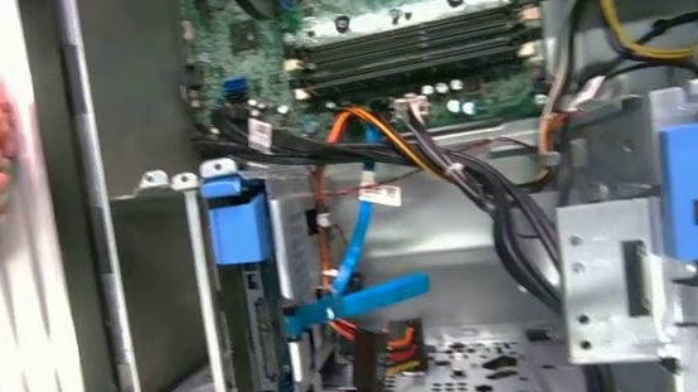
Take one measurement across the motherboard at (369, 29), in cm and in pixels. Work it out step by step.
True span ~ 24.5 cm
Edge pixels: (182, 29), (538, 29)
Span in pixels = 538 - 182 = 356 px
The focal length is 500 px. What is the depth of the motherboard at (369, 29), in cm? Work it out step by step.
Distance = focal length * true span / span in pixels = 500 * 24.5 / 356 = 34.4 cm
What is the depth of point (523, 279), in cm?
22.9
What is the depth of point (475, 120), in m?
0.325
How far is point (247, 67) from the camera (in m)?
0.365
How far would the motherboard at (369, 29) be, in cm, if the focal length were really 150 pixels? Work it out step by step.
Distance = focal length * true span / span in pixels = 150 * 24.5 / 356 = 10.3 cm
